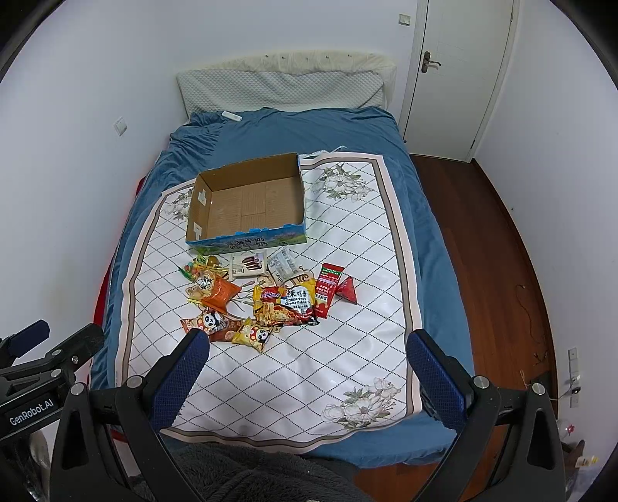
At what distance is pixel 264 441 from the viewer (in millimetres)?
479

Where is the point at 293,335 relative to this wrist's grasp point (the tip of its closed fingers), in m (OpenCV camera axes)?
(-0.041, 0.162, 0.469)

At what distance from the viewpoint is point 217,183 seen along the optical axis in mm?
750

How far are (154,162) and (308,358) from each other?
4.645 ft

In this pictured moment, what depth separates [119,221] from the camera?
922 mm

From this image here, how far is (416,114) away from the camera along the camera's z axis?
156.6 cm

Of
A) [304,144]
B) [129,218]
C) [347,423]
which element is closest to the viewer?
[347,423]

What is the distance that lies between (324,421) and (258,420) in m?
0.166

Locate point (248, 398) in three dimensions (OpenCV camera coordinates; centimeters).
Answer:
(-15.3, 35.3, 51.7)

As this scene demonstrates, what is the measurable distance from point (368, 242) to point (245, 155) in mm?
946

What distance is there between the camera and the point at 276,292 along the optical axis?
0.651m

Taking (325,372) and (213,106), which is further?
(213,106)

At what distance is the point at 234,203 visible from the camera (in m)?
0.768

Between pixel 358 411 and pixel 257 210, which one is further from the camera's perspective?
pixel 257 210

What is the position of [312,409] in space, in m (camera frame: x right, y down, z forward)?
(0.010, 0.375, 0.508)

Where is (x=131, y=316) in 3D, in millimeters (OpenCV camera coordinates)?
(-543, 177, 566)

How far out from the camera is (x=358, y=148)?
121.5cm

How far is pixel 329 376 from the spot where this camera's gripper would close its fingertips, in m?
0.481

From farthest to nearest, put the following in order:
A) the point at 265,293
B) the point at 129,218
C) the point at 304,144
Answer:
the point at 304,144 > the point at 129,218 > the point at 265,293

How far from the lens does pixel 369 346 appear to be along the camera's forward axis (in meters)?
0.565

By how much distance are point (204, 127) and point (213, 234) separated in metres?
1.134

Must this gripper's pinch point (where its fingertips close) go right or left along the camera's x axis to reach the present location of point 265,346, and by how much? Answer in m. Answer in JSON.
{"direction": "left", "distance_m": 0.113}

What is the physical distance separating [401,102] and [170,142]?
68.23 inches

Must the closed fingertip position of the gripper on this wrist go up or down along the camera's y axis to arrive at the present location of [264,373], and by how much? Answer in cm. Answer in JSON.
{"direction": "down", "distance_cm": 25.1}

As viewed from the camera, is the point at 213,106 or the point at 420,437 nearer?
the point at 420,437

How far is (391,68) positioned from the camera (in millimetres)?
1194

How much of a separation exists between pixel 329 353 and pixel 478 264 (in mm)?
1497
